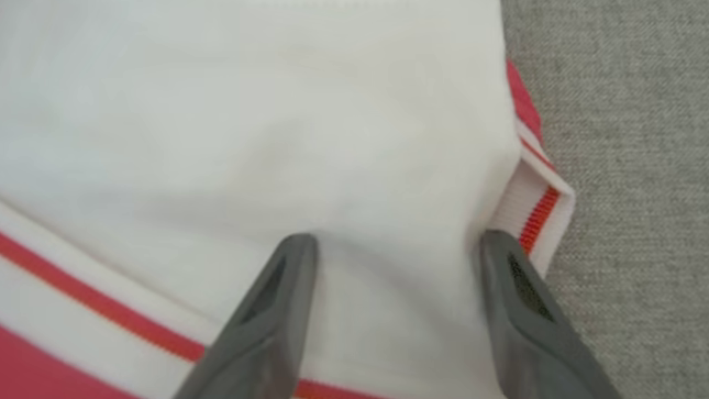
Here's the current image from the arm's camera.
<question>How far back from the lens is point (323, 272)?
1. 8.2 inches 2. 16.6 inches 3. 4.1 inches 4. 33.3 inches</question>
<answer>3.</answer>
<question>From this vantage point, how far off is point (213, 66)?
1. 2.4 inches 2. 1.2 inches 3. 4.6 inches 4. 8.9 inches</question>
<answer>3.</answer>
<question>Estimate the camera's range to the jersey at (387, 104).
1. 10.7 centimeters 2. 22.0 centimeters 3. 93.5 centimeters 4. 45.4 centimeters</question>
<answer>1.</answer>
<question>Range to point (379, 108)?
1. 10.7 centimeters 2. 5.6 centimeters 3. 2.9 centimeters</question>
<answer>1.</answer>
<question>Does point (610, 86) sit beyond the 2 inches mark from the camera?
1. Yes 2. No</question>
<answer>1.</answer>
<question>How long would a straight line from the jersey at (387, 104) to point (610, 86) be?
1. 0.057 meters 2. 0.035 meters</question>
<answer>1.</answer>
